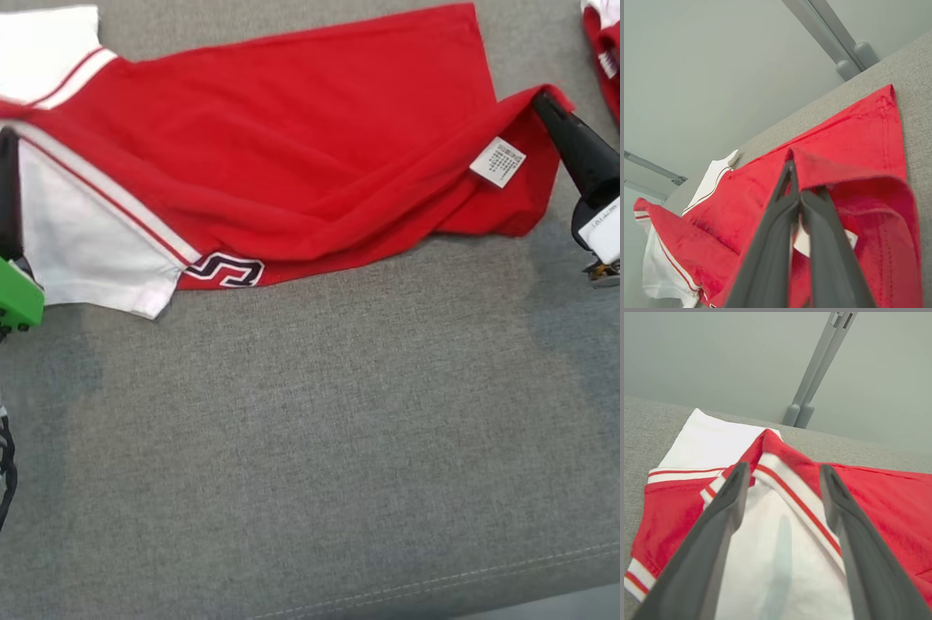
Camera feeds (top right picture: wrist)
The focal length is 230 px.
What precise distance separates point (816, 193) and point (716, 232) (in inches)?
9.93

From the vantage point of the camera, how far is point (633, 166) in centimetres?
106.2

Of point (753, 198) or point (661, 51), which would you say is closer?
point (753, 198)

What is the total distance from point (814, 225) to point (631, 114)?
0.955 m

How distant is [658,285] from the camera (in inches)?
12.09

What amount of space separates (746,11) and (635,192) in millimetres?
901

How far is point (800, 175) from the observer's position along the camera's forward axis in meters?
0.091

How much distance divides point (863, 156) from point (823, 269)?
0.158m

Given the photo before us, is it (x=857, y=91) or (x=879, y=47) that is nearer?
(x=857, y=91)

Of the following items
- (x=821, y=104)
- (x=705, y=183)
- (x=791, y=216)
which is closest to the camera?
(x=791, y=216)

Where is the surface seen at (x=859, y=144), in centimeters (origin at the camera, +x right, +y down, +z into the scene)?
(7.6, -0.9, 21.2)

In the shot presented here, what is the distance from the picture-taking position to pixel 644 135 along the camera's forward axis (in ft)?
3.072

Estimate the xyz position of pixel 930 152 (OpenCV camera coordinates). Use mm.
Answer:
(109, -1, 159)

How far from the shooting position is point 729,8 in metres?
0.516

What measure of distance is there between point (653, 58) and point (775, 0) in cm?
38.1

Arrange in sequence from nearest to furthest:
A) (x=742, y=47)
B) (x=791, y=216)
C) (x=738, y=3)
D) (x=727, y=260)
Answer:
1. (x=791, y=216)
2. (x=727, y=260)
3. (x=738, y=3)
4. (x=742, y=47)

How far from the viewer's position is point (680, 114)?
2.672ft

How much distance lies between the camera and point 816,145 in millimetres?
257

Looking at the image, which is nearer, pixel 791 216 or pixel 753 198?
pixel 791 216

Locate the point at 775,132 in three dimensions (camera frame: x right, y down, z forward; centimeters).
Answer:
(-0.5, -3.4, 36.3)

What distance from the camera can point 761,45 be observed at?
0.578 m

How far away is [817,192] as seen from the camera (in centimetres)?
8.8

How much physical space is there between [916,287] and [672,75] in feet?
2.454
